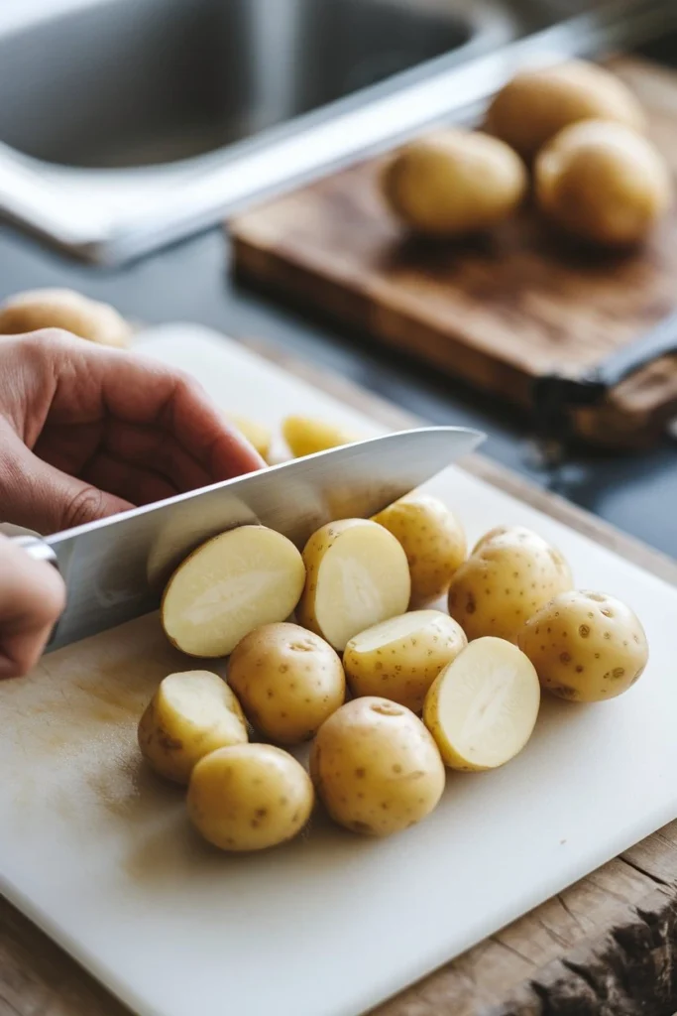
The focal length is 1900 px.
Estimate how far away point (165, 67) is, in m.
1.341
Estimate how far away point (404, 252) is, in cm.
106.7
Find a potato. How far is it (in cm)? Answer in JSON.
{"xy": [559, 104], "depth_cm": 109.4}
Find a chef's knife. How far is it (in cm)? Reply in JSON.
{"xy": [266, 496], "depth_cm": 77.1}
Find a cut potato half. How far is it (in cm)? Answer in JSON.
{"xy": [231, 590], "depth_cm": 75.7}
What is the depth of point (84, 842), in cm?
70.0
